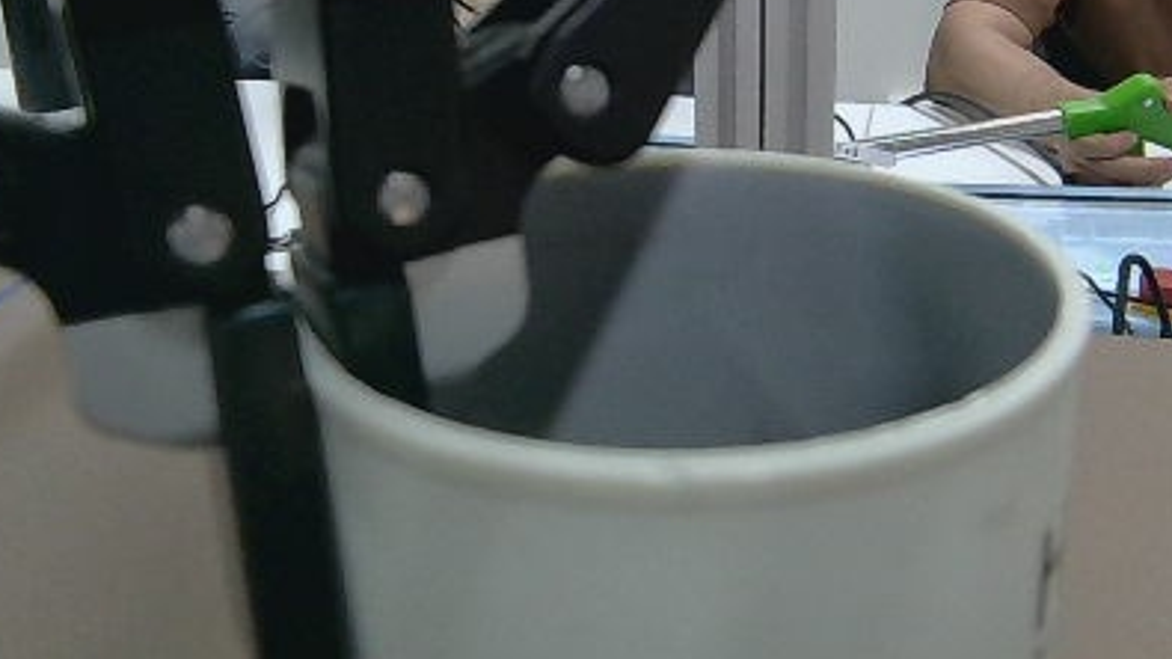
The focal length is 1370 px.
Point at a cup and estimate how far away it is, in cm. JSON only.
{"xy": [701, 565], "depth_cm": 11.7}
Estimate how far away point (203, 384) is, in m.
0.133
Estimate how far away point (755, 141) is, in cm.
62.0
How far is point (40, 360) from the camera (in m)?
0.646
